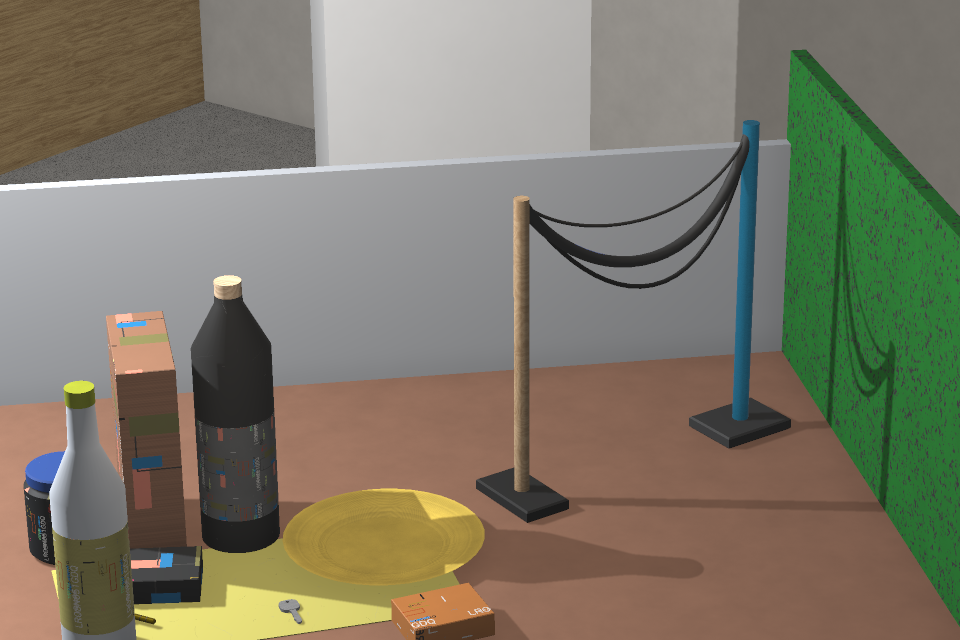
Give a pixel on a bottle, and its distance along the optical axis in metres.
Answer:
(235, 426), 2.663 metres

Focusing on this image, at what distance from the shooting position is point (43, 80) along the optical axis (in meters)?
6.172

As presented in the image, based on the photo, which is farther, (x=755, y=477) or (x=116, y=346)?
(x=755, y=477)

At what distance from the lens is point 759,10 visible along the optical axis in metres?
5.444

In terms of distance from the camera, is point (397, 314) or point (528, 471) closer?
point (528, 471)

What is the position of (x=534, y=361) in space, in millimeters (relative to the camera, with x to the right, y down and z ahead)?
(71, 54, 3171)

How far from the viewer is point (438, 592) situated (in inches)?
101.82

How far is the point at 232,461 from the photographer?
105.48 inches

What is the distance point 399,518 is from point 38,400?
56.9 cm

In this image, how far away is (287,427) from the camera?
3020 millimetres

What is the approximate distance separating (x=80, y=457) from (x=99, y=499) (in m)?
0.046

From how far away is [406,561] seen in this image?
2.696 m

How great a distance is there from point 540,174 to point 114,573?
86.7 centimetres

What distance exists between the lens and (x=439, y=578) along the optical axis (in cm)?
266.9

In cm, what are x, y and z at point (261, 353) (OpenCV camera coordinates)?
(-23.7, 3.6, 265.0)

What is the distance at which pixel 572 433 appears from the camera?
2.998 metres

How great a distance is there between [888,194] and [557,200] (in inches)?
20.35

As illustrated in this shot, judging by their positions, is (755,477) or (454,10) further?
(454,10)
